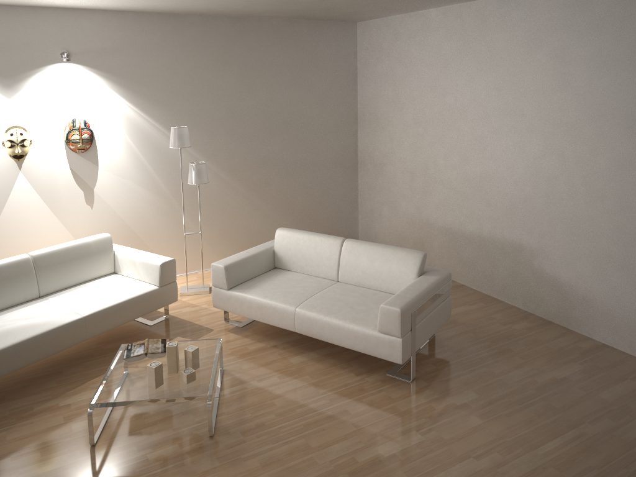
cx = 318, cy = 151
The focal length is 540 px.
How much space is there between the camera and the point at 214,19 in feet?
19.2

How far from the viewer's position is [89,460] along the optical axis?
119 inches

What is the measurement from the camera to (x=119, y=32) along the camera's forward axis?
5378 mm

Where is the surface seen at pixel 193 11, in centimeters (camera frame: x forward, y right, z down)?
(551, -126, -142)

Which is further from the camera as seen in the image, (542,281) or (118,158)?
(118,158)

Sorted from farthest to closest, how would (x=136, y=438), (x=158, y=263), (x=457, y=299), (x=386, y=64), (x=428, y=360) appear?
(x=386, y=64) → (x=457, y=299) → (x=158, y=263) → (x=428, y=360) → (x=136, y=438)

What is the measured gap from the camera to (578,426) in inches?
128

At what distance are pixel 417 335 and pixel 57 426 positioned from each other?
2370 millimetres

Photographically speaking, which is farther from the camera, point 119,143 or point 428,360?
point 119,143

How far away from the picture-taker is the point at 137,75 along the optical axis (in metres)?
5.51

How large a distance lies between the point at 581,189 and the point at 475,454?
2258mm

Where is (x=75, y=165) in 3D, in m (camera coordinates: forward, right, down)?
(5.29, -2.36, 0.14)

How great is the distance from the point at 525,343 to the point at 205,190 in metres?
3.51

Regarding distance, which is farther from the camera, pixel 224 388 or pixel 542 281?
pixel 542 281

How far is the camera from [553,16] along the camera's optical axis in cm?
441

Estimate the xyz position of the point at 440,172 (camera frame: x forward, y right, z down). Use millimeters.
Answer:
(5693, 1284, 218)

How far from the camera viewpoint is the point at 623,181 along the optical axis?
13.2 ft

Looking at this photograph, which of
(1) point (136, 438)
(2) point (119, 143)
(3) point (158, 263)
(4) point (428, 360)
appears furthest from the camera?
(2) point (119, 143)

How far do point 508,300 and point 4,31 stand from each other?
17.1ft

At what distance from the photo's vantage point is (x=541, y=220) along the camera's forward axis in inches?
183

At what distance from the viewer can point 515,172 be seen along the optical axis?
15.9 feet

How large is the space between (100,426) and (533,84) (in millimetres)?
4089

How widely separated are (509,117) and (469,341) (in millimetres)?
1970
